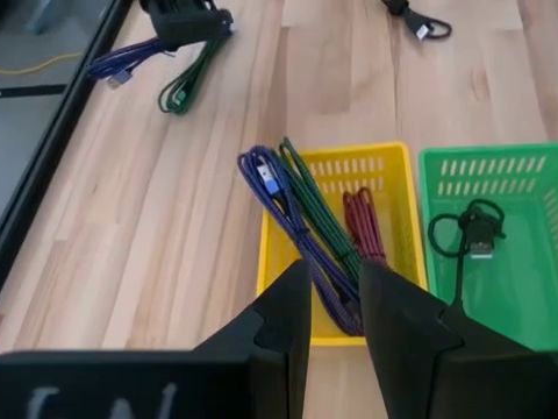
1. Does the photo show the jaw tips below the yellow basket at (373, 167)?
Yes.
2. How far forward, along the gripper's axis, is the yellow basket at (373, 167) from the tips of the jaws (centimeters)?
~20.4 cm.
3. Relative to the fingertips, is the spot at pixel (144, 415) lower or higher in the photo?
Lower.
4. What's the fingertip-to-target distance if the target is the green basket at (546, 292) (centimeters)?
~24.2 cm.
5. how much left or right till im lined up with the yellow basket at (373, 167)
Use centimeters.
4.6 cm to the right.
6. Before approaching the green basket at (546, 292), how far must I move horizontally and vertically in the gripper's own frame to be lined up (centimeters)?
17.0 cm to the right, 9.5 cm down.
